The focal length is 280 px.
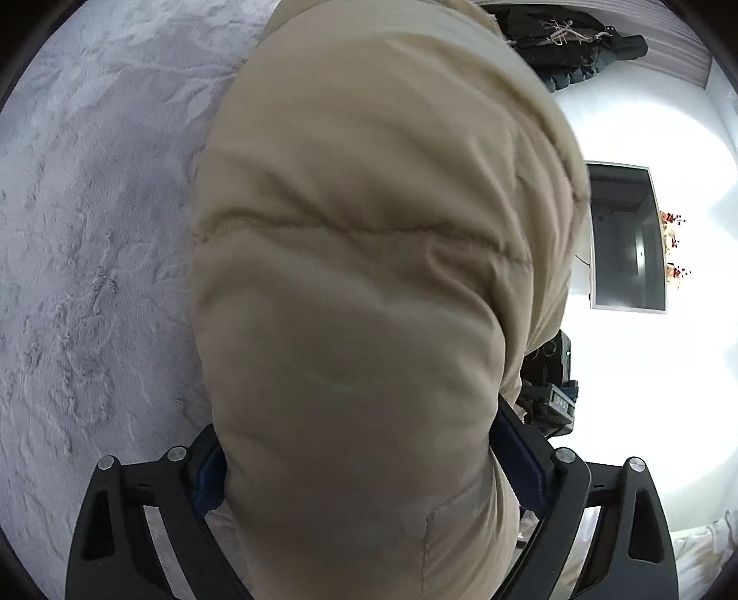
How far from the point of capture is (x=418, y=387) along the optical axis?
67 mm

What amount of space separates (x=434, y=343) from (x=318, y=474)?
4.5 centimetres

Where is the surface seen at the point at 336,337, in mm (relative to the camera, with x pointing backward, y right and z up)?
(-67, -8, -5)

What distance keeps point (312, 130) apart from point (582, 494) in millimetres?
125

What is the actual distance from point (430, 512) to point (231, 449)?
0.060 meters

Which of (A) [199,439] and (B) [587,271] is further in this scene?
(B) [587,271]

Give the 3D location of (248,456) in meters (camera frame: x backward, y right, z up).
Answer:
(-0.067, -0.034, -0.039)

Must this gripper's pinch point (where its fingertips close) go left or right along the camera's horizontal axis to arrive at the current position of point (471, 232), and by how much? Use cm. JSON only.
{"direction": "right", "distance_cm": 2.9}

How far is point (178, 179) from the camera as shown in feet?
0.303

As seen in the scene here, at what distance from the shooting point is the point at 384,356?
6.7 cm

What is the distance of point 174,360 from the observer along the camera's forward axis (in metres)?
0.094

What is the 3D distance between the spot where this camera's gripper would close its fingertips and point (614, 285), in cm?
135.3

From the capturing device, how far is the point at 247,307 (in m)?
0.067

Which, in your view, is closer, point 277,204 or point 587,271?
point 277,204

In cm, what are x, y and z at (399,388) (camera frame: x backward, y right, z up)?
(-6.7, 0.7, -1.8)

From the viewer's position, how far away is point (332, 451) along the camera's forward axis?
6.5 cm

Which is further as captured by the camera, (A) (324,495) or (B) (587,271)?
(B) (587,271)

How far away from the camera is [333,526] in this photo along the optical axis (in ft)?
0.202

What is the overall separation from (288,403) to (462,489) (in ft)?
0.193

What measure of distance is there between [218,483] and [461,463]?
0.077m

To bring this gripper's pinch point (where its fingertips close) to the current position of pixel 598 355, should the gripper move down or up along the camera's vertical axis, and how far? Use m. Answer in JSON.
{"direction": "down", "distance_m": 0.152}

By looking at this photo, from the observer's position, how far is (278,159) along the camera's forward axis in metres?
0.066

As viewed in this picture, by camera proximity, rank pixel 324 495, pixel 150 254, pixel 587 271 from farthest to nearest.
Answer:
1. pixel 587 271
2. pixel 150 254
3. pixel 324 495

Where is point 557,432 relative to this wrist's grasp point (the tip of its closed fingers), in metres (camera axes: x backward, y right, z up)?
(-0.099, 0.194, -0.086)

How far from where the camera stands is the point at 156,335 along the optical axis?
8.8 centimetres

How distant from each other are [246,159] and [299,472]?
8.7 centimetres

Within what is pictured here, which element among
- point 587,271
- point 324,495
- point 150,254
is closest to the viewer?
point 324,495
